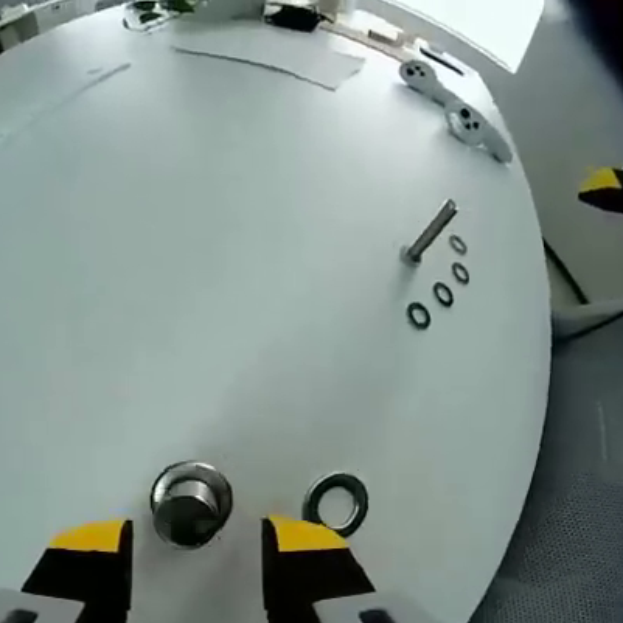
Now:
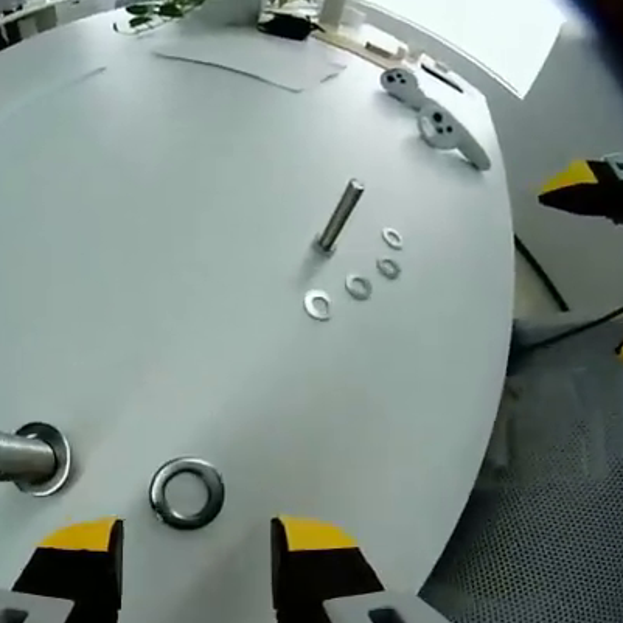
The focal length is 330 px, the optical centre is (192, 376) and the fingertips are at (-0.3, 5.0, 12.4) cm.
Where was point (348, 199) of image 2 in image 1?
[443, 217]
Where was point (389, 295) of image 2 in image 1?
[464, 299]
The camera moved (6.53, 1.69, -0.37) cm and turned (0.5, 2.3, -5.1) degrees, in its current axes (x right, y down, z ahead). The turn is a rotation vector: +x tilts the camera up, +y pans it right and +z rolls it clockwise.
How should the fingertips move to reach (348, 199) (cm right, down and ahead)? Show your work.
Match in image 1: (443, 217)
Lens distortion: too large to triangulate
Estimated depth ≈ 14.7 cm
Right of the camera ≈ 8.6 cm
Down from the camera ≈ -9.7 cm
Offset = (right, down, depth) - fingertips = (8.6, -9.7, 14.7) - (-0.3, 5.0, 12.4) = (8.9, -14.7, 2.3) cm
Between the fingers? no
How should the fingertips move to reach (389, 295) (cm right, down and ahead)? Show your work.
Match in image 1: (464, 299)
Lens distortion: too large to triangulate
Estimated depth ≈ 18.7 cm
Right of the camera ≈ 13.1 cm
Down from the camera ≈ -5.4 cm
Offset = (right, down, depth) - fingertips = (13.1, -5.4, 18.7) - (-0.3, 5.0, 12.4) = (13.4, -10.4, 6.3) cm
Between the fingers? no
